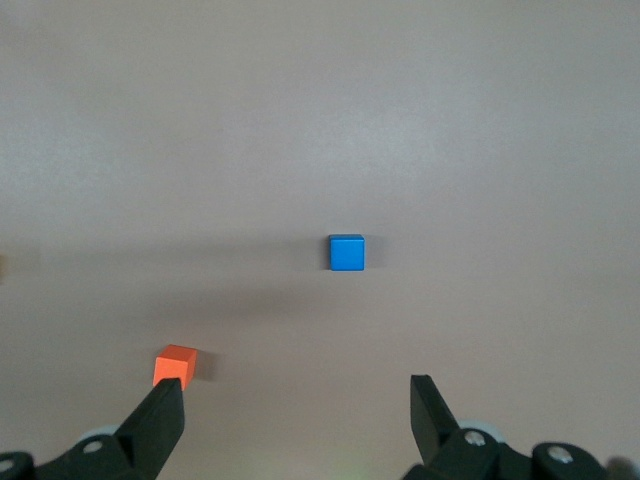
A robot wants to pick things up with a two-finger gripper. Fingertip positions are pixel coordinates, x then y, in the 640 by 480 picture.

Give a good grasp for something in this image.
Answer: [[324, 251], [368, 250]]

